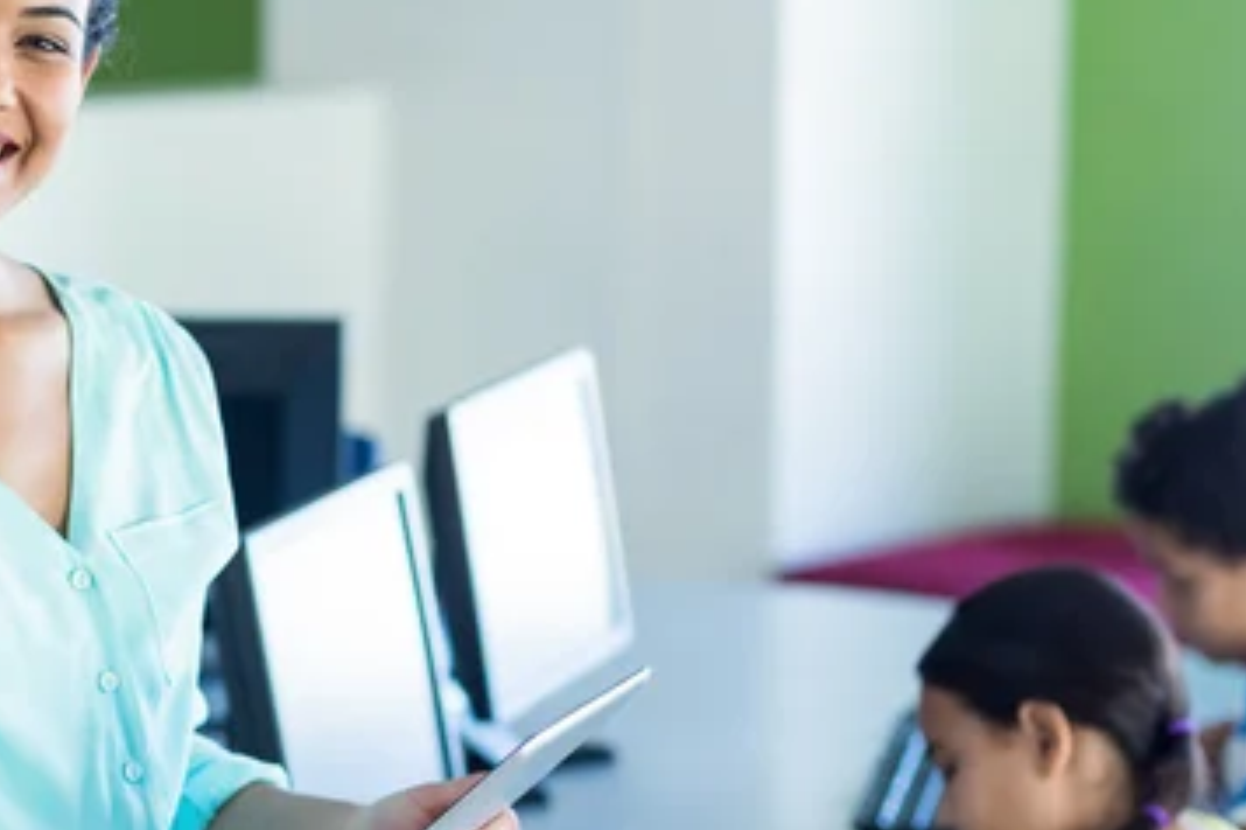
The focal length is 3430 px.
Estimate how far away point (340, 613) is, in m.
2.55
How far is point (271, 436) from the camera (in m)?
3.19
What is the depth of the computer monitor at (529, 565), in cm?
303.1
